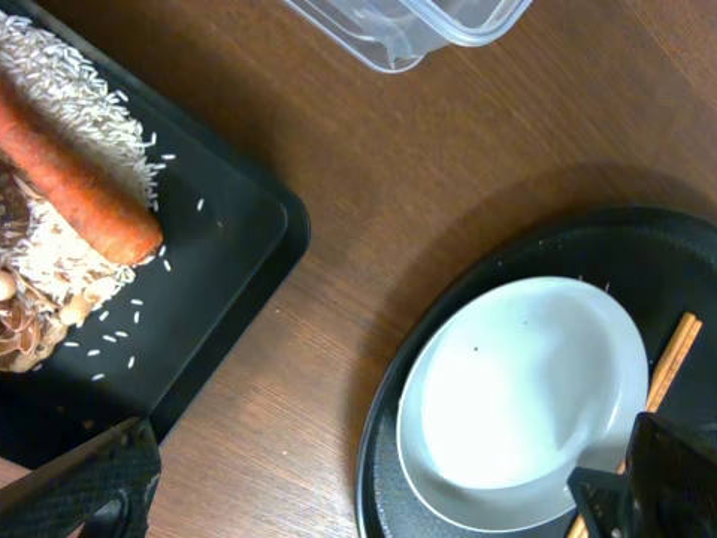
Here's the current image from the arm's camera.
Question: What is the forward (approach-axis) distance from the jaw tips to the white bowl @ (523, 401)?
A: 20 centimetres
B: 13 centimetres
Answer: A

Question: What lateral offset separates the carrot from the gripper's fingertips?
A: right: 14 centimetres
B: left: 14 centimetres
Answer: B

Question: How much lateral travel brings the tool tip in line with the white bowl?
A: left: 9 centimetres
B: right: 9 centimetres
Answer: B

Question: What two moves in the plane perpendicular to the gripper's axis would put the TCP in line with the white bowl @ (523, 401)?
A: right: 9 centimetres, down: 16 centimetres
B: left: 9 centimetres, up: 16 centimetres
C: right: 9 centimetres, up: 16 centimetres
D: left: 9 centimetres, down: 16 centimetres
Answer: A

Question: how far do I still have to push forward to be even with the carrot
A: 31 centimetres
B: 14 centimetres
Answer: B

